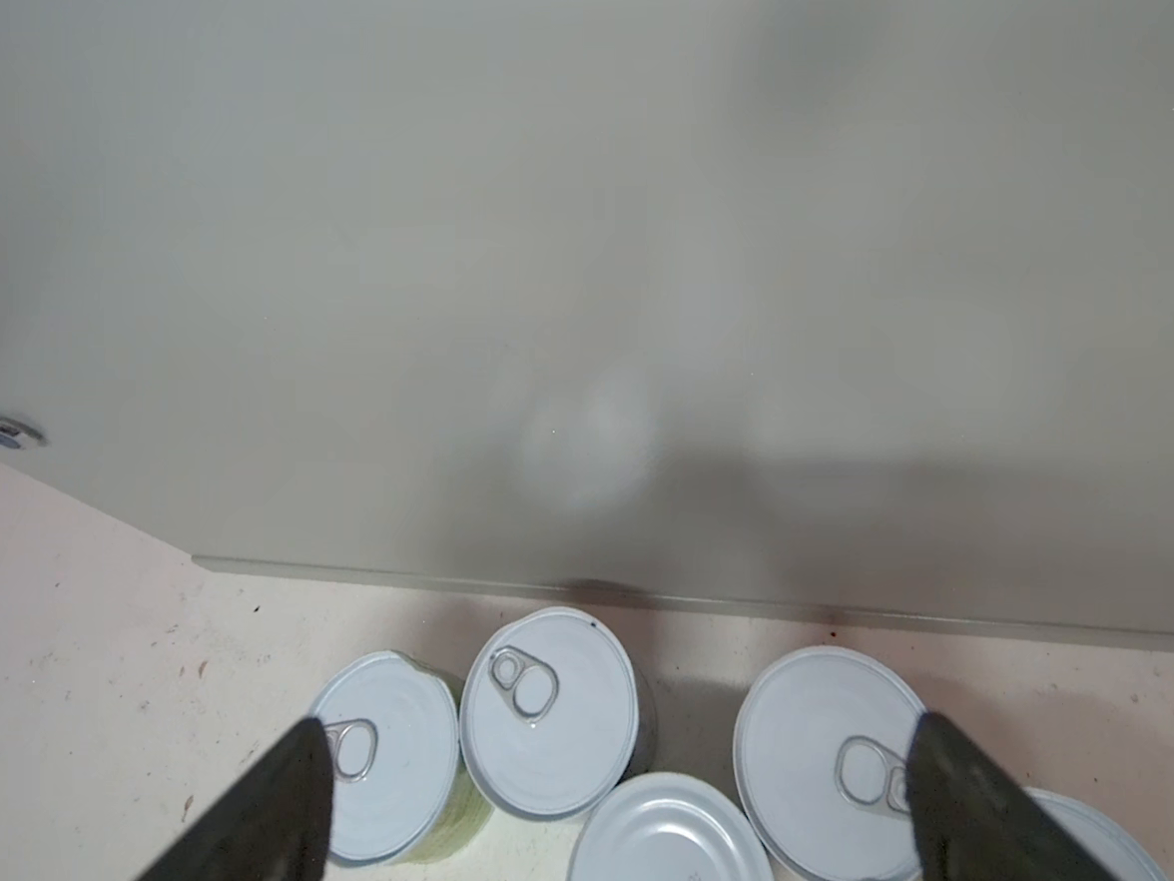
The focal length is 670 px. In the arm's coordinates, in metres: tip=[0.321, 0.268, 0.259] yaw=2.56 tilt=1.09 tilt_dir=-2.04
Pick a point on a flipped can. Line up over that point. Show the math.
Flipped can: pixel (668, 874)
Going straight down, the gripper lands at: (711, 823)
Error right in the image ≈ -0.017 m
Error up in the image ≈ -0.014 m
Image right, in the arm's axes = (cos(yaw), sin(yaw)) = (cos(2.56), sin(2.56)) = (-0.836, 0.549)
Image up, in the arm's axes = (-sin(yaw), cos(yaw)) = (-0.549, -0.836)
Move = error right * image right + error up * image up = -0.017 * (-0.836, 0.549) + (-0.014) * (-0.549, -0.836) = (0.022, 0.002) m
New position = tip + move = (0.321, 0.268) + (0.022, 0.002) = (0.343, 0.270) m
Distance to move = sqrt(0.022^2 + 0.002^2) = 0.022 m
Lined up to begin with (within 0.02 m)? 0.022 >= 0.02, so no
